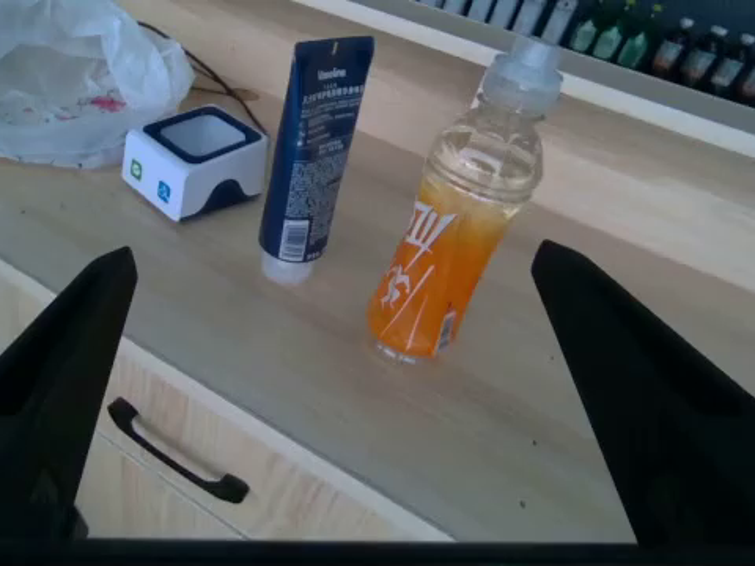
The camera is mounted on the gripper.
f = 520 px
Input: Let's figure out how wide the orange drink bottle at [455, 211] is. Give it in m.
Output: about 0.060 meters
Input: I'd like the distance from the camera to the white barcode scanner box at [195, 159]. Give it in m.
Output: about 0.469 meters
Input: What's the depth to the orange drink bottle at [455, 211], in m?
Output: about 0.314 meters
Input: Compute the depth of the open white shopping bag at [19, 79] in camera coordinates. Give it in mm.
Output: about 657 millimeters
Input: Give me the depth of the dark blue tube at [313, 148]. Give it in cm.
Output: about 36.7 centimeters
